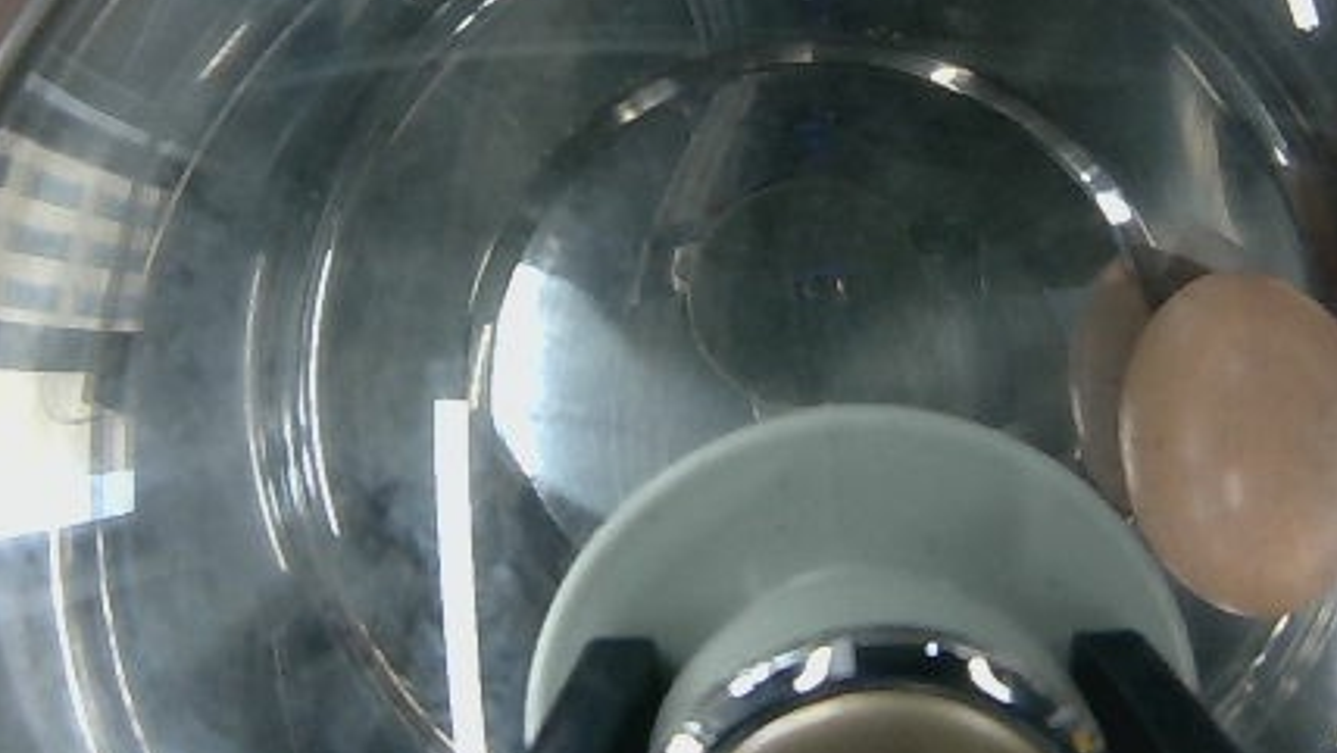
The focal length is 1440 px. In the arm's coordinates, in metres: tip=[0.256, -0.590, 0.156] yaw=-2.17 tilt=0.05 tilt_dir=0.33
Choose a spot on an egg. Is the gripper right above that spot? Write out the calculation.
Egg: pixel (1247, 401)
Where the gripper would land: (837, 401)
Error right in the image ≈ 0.066 m
Error up in the image ≈ 0.016 m
Image right, in the arm's axes = (cos(yaw), sin(yaw)) = (cos(-2.17), sin(-2.17)) = (-0.564, -0.826)
Image up, in the arm's axes = (-sin(yaw), cos(yaw)) = (0.826, -0.564)
Move = error right × image right + error up × image up = 0.066 × (-0.564, -0.826) + 0.016 × (0.826, -0.564) = (-0.024, -0.064) m
Goal = tip + move = (0.256, -0.590) + (-0.024, -0.064) = (0.232, -0.654) m
Distance to move = √((-0.024)² + (-0.064)²) = 0.068 m
Lined up (within 0.02 m)? 0.068 ≥ 0.02, so no
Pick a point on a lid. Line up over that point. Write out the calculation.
Lid: pixel (726, 17)
Where the gripper would land: (837, 401)
Error right in the image ≈ -0.019 m
Error up in the image ≈ 0.080 m
Image right, in the arm's axes = (cos(yaw), sin(yaw)) = (cos(-2.17), sin(-2.17)) = (-0.564, -0.826)
Image up, in the arm's axes = (-sin(yaw), cos(yaw)) = (0.826, -0.564)
Move = error right × image right + error up × image up = -0.019 × (-0.564, -0.826) + 0.080 × (0.826, -0.564) = (0.077, -0.029) m
Goal = tip + move = (0.256, -0.590) + (0.077, -0.029) = (0.333, -0.619) m
Distance to move = √(0.077² + (-0.029)²) = 0.082 m
Lined up before moving (within 0.02 m)? 0.082 ≥ 0.02, so no
